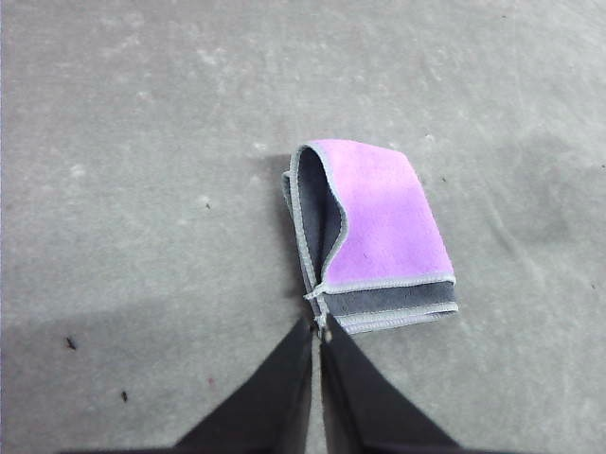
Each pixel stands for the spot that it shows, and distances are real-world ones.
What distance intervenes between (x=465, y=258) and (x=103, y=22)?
342mm

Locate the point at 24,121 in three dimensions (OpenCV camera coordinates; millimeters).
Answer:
(-184, -66, 273)

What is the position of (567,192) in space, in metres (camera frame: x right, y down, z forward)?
(0.265, -0.036, 0.455)

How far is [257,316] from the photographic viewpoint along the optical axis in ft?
0.880

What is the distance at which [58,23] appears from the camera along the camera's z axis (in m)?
0.318

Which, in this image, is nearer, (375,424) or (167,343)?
(375,424)

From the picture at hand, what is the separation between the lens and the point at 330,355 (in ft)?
0.333

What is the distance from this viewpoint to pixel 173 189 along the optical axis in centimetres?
28.9

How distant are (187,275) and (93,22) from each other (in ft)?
0.715

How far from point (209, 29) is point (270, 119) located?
0.102m

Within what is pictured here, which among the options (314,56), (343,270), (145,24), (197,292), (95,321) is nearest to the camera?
(95,321)

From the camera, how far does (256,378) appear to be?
0.089 metres

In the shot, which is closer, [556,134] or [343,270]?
[343,270]

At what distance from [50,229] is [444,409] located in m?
0.267

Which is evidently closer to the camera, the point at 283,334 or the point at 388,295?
the point at 283,334

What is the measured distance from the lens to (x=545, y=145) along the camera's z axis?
1.588 feet

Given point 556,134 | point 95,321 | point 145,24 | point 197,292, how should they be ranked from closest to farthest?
point 95,321 < point 197,292 < point 145,24 < point 556,134

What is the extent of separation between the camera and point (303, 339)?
0.109 m

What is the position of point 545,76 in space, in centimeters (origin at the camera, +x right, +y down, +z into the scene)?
(30.0, -19.6, 56.3)

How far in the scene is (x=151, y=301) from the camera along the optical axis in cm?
25.0

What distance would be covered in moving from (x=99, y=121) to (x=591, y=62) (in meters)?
0.675

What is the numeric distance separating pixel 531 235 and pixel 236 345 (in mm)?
292

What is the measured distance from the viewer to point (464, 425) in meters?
0.285
